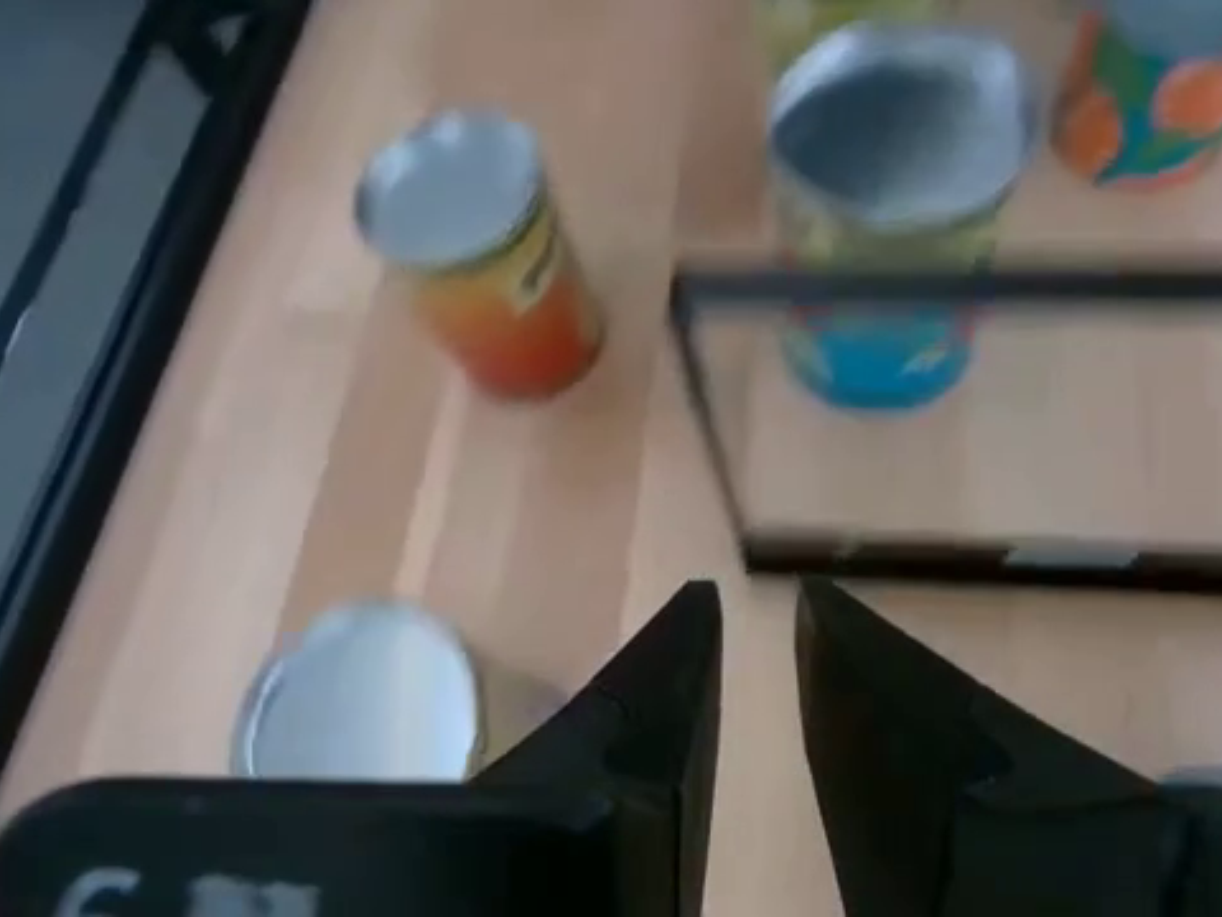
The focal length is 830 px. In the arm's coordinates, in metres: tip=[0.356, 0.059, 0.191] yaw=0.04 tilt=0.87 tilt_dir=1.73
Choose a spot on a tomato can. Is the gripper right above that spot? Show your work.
Tomato can: at (1174, 59)
Spot straight below the gripper: (791, 804)
Offset right in the image ~ 0.135 m
Offset up in the image ~ 0.199 m
Image right, in the arm's axes = (cos(yaw), sin(yaw)) = (cos(0.04), sin(0.04)) = (0.999, 0.040)
Image up, in the arm's axes = (-sin(yaw), cos(yaw)) = (-0.040, 0.999)
Move = offset right * image right + offset up * image up = 0.135 * (0.999, 0.040) + 0.199 * (-0.040, 0.999) = (0.127, 0.204) m
Target = tip + move = (0.356, 0.059) + (0.127, 0.204) = (0.483, 0.263) m
Length of the move = sqrt(0.127**2 + 0.204**2) = 0.240 m
Lined up (within 0.02 m)? 0.240 >= 0.02, so no
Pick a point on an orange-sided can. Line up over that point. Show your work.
Orange-sided can: at (451, 205)
Spot straight below the gripper: (791, 804)
Offset right in the image ~ -0.099 m
Offset up in the image ~ 0.176 m
Image right, in the arm's axes = (cos(yaw), sin(yaw)) = (cos(0.04), sin(0.04)) = (0.999, 0.040)
Image up, in the arm's axes = (-sin(yaw), cos(yaw)) = (-0.040, 0.999)
Move = offset right * image right + offset up * image up = -0.099 * (0.999, 0.040) + 0.176 * (-0.040, 0.999) = (-0.106, 0.172) m
Target = tip + move = (0.356, 0.059) + (-0.106, 0.172) = (0.250, 0.231) m
Length of the move = sqrt((-0.106)**2 + 0.172**2) = 0.202 m
Lined up to begin with (within 0.02 m)? 0.202 >= 0.02, so no
